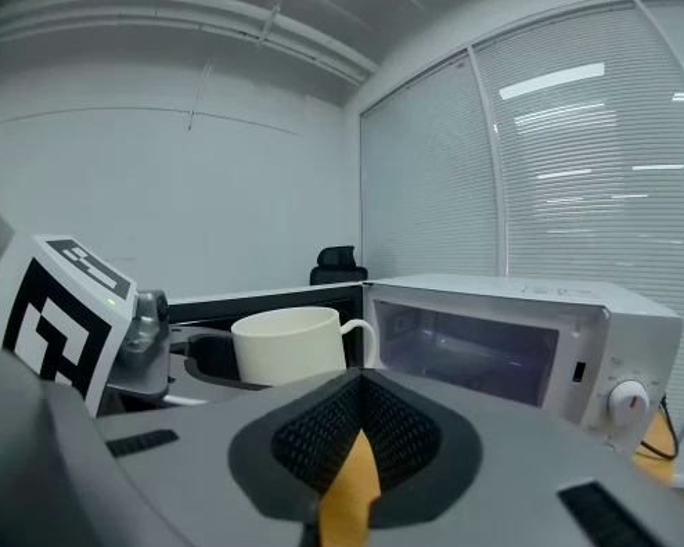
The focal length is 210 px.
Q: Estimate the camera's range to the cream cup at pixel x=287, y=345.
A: Close to 13 cm.
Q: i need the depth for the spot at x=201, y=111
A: 124 cm from the camera.
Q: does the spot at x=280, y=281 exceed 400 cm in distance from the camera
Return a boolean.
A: false
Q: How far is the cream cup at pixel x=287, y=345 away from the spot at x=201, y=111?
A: I get 203 cm.
